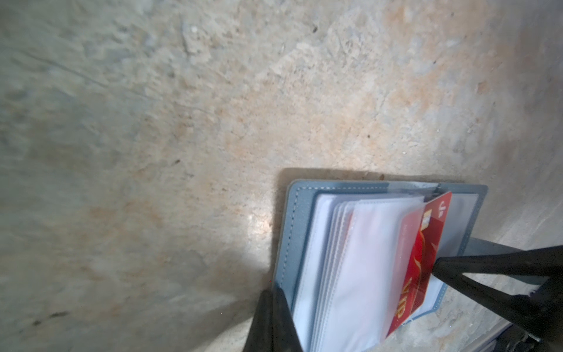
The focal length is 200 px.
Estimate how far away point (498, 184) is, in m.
0.161
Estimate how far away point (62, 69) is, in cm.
5.1
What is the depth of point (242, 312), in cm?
9.3
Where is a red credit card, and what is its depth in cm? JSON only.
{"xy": [425, 248], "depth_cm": 12.2}
